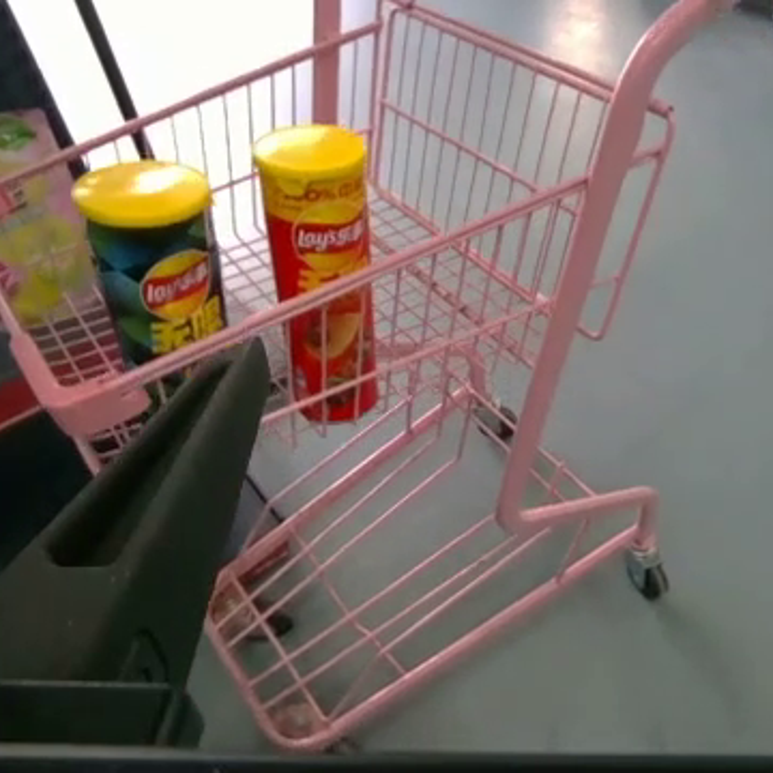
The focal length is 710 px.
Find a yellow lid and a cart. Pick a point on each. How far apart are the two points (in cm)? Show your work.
Yellow lid: pixel (142, 194), depth ≈ 36.6 cm
Cart: pixel (443, 524), depth ≈ 105.2 cm
Gap in the image plane ≈ 32.0 cm
Depth gap = 105.2 − 36.6 = 68.6 cm
Distance = √(gap in the image plane² + depth gap²) = √(32.0² + 68.6²) = 75.7 cm
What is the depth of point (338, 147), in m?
0.416
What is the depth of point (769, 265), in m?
1.514
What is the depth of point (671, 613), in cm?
99.5
